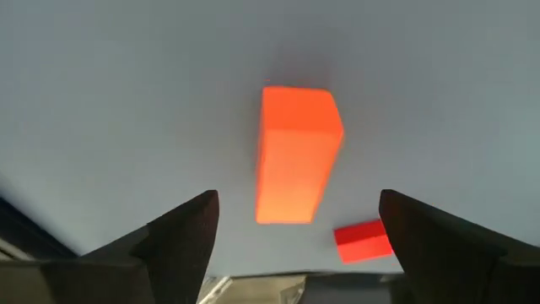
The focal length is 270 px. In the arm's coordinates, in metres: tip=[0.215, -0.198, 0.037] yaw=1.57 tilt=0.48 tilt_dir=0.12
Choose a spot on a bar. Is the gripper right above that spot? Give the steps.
Bar: pixel (294, 156)
Spot straight below the gripper: (294, 182)
Error right in the picture ≈ -0.001 m
Error up in the picture ≈ 0.016 m
Picture right, in the arm's axes = (cos(yaw), sin(yaw)) = (cos(1.57), sin(1.57)) = (0.001, 1.000)
Picture up, in the arm's axes = (-sin(yaw), cos(yaw)) = (-1.000, 0.001)
Move = error right * picture right + error up * picture up = -0.001 * (0.001, 1.000) + 0.016 * (-1.000, 0.001) = (-0.016, -0.001) m
Goal = tip + move = (0.215, -0.198) + (-0.016, -0.001) = (0.199, -0.199) m
Length of the move = sqrt((-0.016)^2 + (-0.001)^2) = 0.016 m
Lined up (within 0.02 m)? 0.016 < 0.02, so yes
